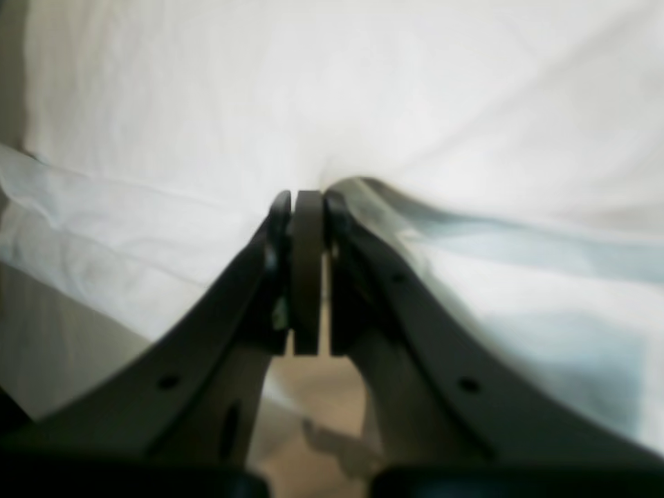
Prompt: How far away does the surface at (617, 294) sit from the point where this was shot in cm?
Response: approximately 13.5 centimetres

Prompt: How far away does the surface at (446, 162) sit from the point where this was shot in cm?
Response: approximately 16.7 centimetres

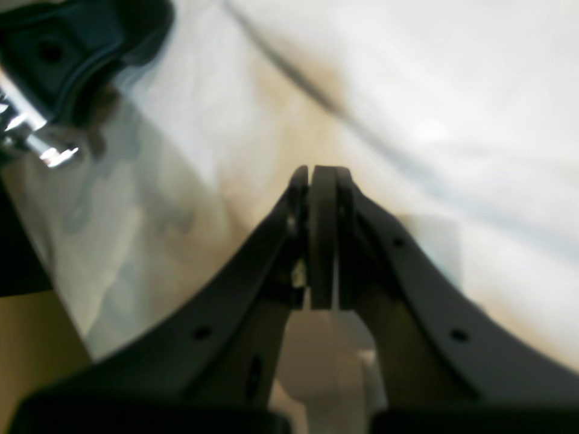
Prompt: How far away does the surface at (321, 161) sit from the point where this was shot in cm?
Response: approximately 13.4 centimetres

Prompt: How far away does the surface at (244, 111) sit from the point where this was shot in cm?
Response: approximately 15.8 centimetres

